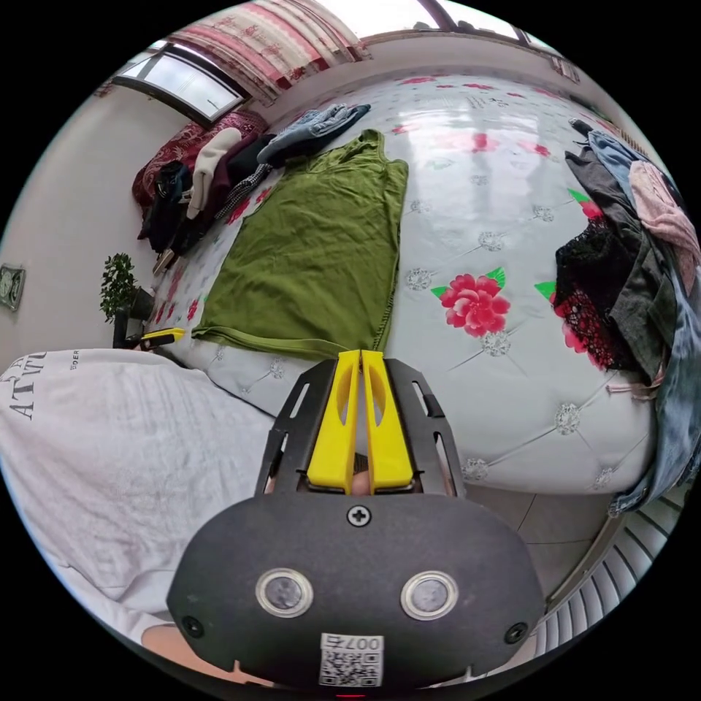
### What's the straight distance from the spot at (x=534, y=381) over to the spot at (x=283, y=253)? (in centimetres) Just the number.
42.6

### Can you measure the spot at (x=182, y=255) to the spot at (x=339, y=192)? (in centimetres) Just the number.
99.6

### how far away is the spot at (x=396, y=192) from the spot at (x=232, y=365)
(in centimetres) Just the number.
42.4

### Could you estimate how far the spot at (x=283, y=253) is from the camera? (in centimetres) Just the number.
34.7

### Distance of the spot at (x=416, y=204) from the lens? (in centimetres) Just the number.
24.9

